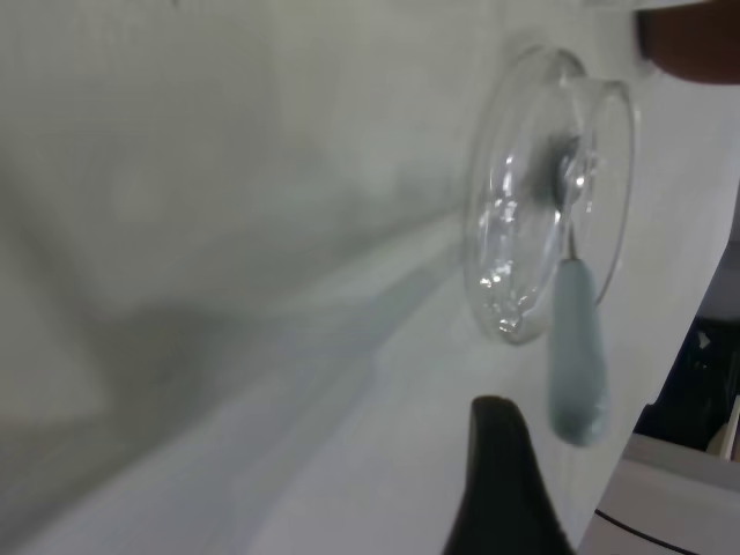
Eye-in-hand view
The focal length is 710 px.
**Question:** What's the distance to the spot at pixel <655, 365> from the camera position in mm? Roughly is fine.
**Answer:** roughly 526 mm

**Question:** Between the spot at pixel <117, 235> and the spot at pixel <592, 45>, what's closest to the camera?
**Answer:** the spot at pixel <117, 235>

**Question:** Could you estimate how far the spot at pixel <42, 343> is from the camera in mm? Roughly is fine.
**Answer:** roughly 92 mm

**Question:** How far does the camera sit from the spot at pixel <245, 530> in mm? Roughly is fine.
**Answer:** roughly 136 mm

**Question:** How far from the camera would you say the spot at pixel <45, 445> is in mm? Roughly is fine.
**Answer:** roughly 95 mm

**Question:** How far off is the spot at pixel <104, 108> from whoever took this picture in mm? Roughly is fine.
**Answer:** roughly 93 mm

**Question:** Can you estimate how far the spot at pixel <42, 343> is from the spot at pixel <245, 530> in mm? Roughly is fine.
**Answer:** roughly 62 mm

